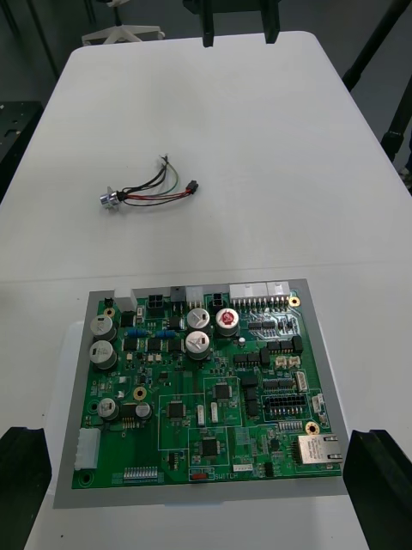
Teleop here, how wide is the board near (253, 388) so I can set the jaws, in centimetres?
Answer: 17.4 centimetres
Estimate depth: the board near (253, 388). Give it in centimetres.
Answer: 24.5 centimetres
